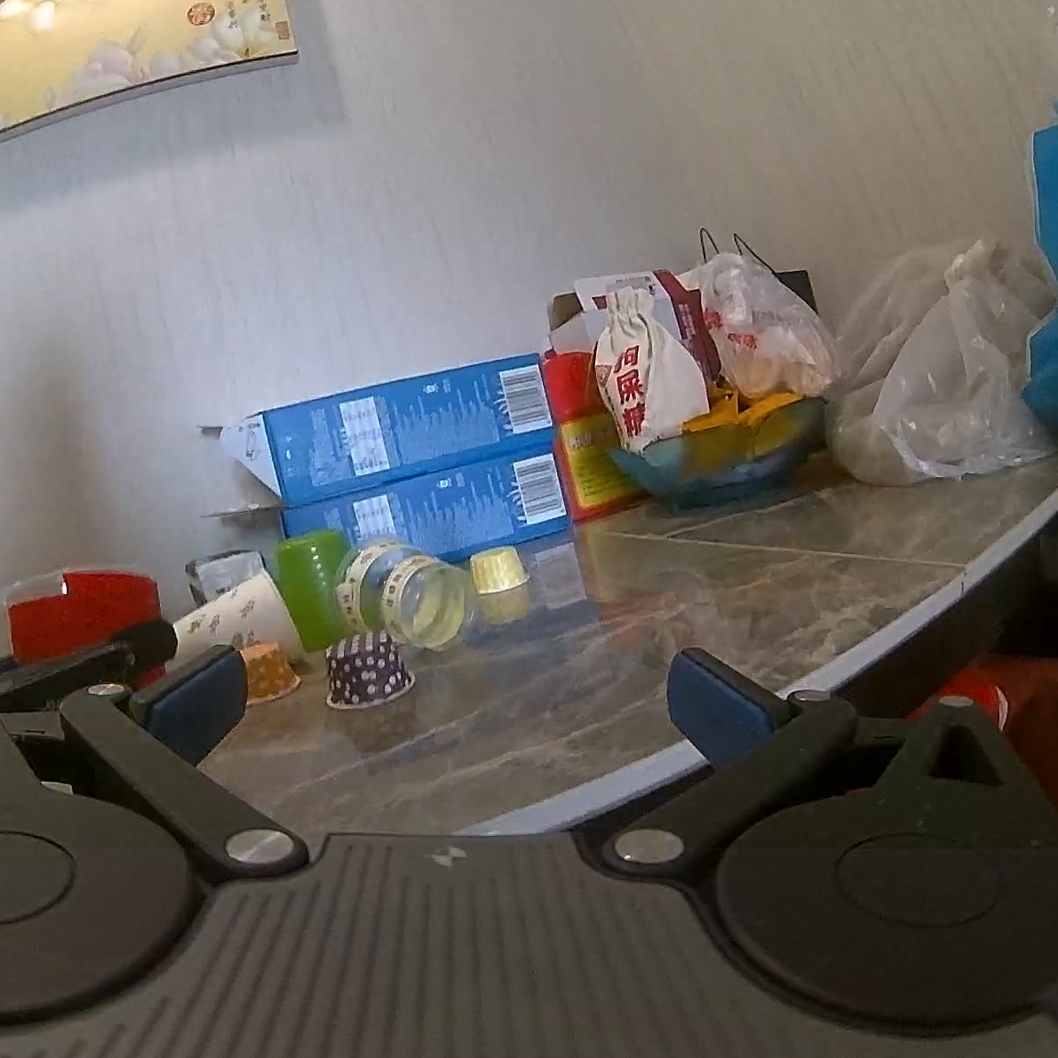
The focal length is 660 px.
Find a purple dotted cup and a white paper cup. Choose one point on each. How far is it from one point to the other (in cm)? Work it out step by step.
Purple dotted cup: at (369, 672), depth ≈ 33.0 cm
White paper cup: at (239, 619), depth ≈ 40.8 cm
Offset in the image plane ≈ 9.7 cm
Depth offset = 40.8 − 33.0 = 7.8 cm
Total distance = √(offset in the image plane² + depth offset²) = √(9.7² + 7.8²) = 12.4 cm
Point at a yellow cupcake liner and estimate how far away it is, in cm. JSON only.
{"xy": [498, 574], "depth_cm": 51.6}
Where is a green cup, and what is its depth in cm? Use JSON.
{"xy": [311, 588], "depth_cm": 46.7}
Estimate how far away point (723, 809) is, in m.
0.061
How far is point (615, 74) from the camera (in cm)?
105.2
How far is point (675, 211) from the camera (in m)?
1.079
